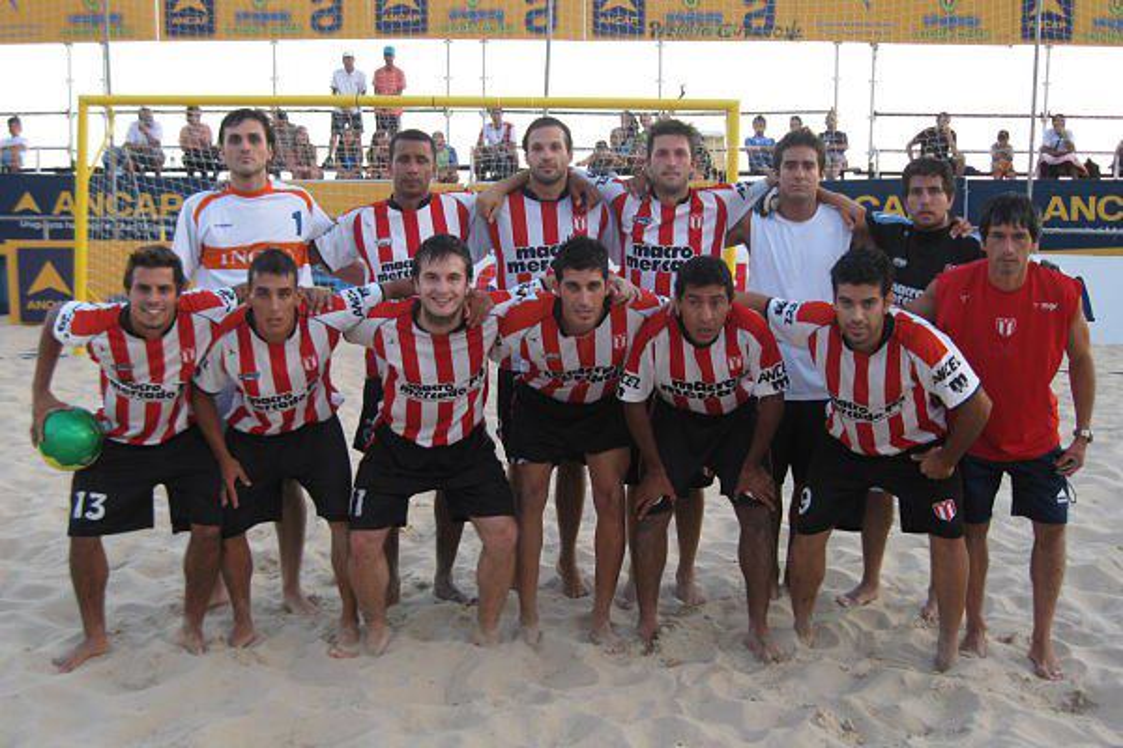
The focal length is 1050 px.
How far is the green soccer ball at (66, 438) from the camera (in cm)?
378.5
